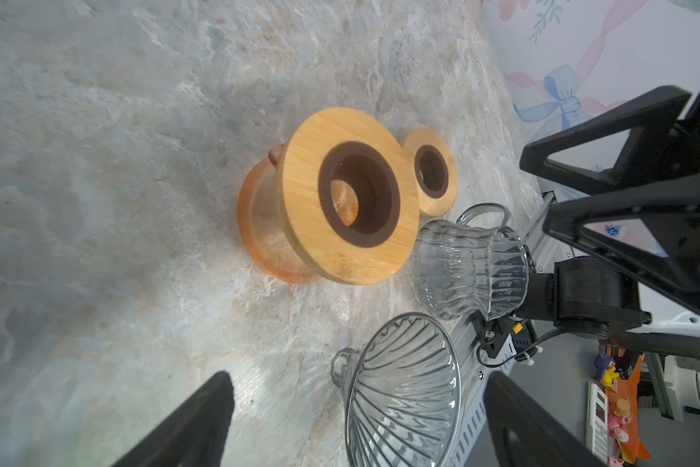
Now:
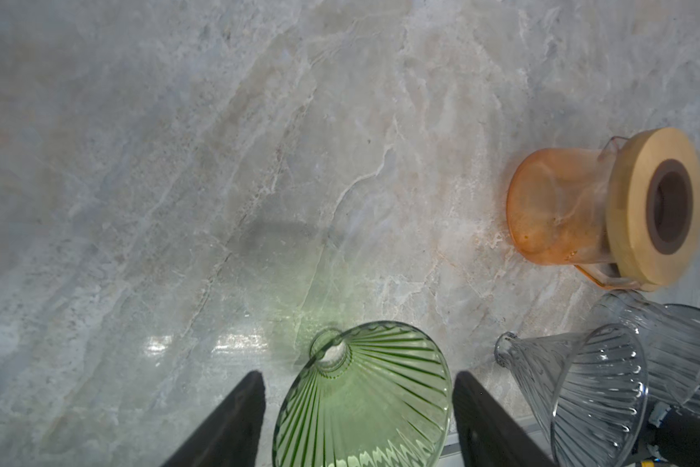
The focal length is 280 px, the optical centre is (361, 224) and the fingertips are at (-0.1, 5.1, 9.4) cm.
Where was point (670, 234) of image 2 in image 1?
[381, 221]
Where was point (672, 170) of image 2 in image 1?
[351, 153]
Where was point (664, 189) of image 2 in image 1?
[366, 172]
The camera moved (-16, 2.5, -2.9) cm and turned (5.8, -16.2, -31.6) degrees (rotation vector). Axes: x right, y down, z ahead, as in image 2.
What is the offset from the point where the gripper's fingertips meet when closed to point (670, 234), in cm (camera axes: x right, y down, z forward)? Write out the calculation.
Match in image 1: (381, 221)
Lens distortion: small
Without the rotation = (381, 221) rotated by (-5.8, 16.2, 31.6) degrees = (451, 283)
Disparity in x = 451 - 670 = -219 px
Pixels from centre = 451 - 361 = 90 px
Depth = (focal length × move right - pixels from centre × move ahead) / disparity = (280 × (-16) - 90 × (-2.9)) / (-219) = (-4480 - (-261)) / (-219) = -4219 / (-219) = 19.3 cm
Right of the camera = (x - centre x) × depth / focal length = (670 - 361) × 19.3 / 280 = 21.3 cm
Down from the camera = (y - centre y) × depth / focal length = (234 - 224) × 19.3 / 280 = 0.7 cm
Offset = (right, down, depth) - fingertips = (21.3, 0.7, 19.3) - (-0.1, 5.1, 9.4) = (21.4, -4.4, 9.9) cm
Would the fingertips close on that exact spot? no
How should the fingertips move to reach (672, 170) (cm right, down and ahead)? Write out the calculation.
Match in image 1: (351, 153)
Lens distortion: small
Without the rotation = (351, 153) rotated by (-5.8, 16.2, 31.6) degrees = (460, 206)
Disparity in x = 460 - 672 = -212 px
Pixels from centre = 460 - 361 = 99 px
Depth = (focal length × move right - pixels from centre × move ahead) / disparity = (280 × (-16) - 99 × (-2.9)) / (-212) = (-4480 - (-287.1)) / (-212) = -4192.9 / (-212) = 19.8 cm
Right of the camera ≈ 22.0 cm
Down from the camera ≈ -3.6 cm
Offset = (right, down, depth) - fingertips = (22.0, -3.6, 19.8) - (-0.1, 5.1, 9.4) = (22.1, -8.7, 10.4) cm
Would the fingertips close on that exact spot? no
